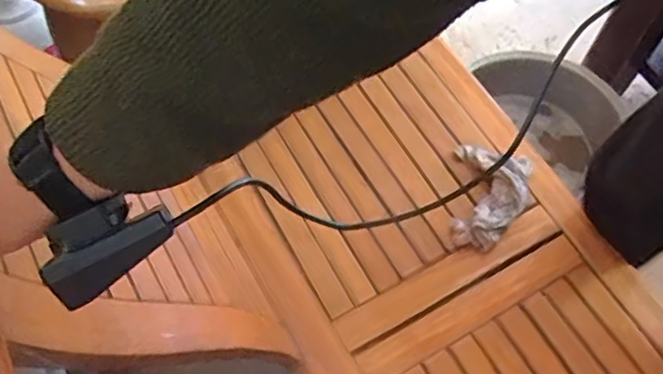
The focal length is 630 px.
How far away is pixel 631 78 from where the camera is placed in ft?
4.88

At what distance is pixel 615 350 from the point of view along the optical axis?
2.990ft

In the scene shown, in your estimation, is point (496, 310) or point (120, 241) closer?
point (120, 241)

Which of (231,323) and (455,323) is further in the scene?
(455,323)

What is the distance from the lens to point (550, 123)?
58.07 inches

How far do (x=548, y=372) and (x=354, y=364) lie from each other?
0.28 metres

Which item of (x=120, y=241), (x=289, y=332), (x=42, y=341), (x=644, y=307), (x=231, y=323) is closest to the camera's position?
(x=120, y=241)

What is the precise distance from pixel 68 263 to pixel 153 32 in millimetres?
130

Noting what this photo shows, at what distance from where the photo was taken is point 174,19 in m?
0.29

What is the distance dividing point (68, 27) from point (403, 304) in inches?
25.78

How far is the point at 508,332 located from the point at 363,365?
0.712 feet

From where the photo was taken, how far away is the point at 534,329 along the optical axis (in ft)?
3.01

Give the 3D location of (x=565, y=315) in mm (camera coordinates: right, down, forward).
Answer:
(344, 189, 925)

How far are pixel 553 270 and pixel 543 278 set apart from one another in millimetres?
22

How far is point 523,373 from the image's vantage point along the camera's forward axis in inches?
35.43

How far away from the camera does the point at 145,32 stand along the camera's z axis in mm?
293

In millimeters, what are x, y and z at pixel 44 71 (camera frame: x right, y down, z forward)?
(-319, -128, 696)

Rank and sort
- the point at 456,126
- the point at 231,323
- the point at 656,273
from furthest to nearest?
the point at 656,273 → the point at 456,126 → the point at 231,323

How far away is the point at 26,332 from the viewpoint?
0.41 meters

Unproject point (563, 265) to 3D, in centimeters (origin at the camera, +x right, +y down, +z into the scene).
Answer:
(35.2, 11.9, 95.3)

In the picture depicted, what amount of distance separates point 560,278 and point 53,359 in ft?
2.42

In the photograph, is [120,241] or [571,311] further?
[571,311]

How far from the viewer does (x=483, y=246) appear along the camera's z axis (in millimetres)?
956
